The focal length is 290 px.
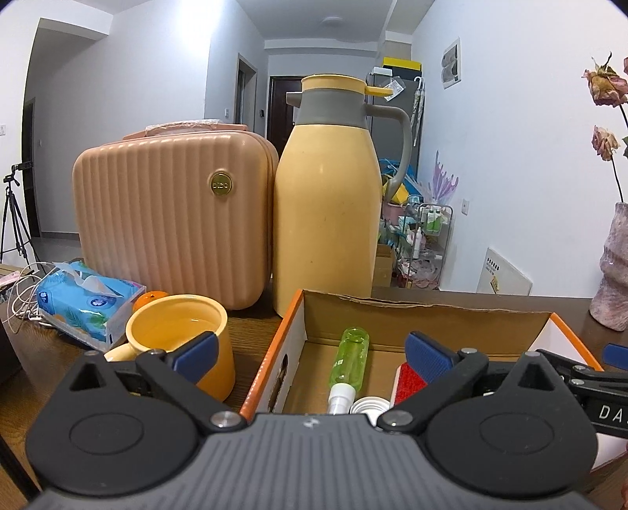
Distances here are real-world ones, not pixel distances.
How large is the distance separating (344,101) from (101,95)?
128.19 inches

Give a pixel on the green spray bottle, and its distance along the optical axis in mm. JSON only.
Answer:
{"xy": [350, 361], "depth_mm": 269}

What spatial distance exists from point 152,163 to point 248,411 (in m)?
0.297

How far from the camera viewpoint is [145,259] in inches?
13.72

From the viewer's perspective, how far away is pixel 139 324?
235 mm

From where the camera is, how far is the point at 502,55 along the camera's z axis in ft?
3.165

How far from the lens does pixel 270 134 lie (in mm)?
4228

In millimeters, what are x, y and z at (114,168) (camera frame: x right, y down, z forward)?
(-257, -121, 303)

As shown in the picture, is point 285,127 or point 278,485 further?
point 285,127

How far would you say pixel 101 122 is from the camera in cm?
219.7

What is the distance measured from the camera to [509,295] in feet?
1.543

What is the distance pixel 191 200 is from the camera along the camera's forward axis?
31.9 centimetres

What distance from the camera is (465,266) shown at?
157.5 centimetres

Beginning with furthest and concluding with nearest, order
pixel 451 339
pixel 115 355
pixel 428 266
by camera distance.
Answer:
pixel 428 266 → pixel 451 339 → pixel 115 355

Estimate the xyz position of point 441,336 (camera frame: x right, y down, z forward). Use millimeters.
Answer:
(150, 87, 312)

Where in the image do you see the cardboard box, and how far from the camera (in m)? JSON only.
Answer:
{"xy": [424, 310], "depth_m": 0.305}

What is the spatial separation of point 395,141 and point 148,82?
246.3 centimetres

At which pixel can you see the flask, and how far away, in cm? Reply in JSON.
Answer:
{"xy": [325, 204], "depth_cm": 32.1}

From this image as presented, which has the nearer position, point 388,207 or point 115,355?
point 115,355

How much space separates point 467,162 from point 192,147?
5.727ft
